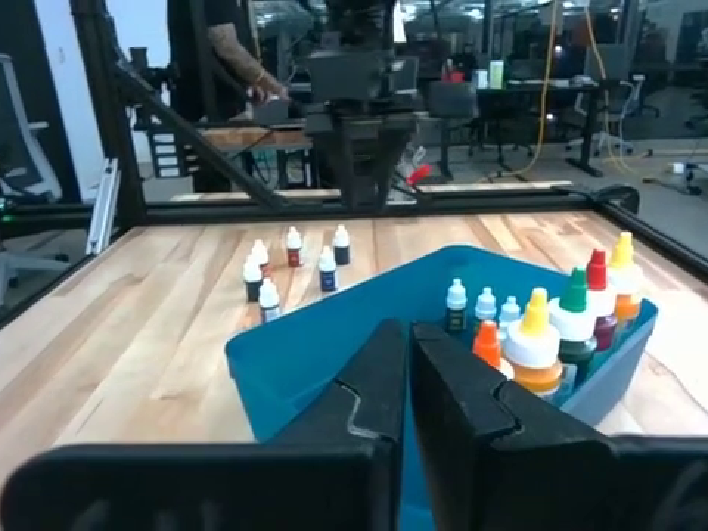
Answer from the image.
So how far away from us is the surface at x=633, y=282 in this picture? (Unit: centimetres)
I'd say 31.3 cm.

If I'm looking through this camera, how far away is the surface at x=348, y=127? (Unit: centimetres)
The camera is 38.7 cm from the surface at x=348, y=127.

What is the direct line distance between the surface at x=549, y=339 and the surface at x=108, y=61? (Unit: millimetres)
Roughly 713 mm in a straight line.

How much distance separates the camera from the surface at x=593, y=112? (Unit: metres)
3.699 m.

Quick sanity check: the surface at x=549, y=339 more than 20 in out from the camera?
no

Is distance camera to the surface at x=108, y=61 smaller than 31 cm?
no

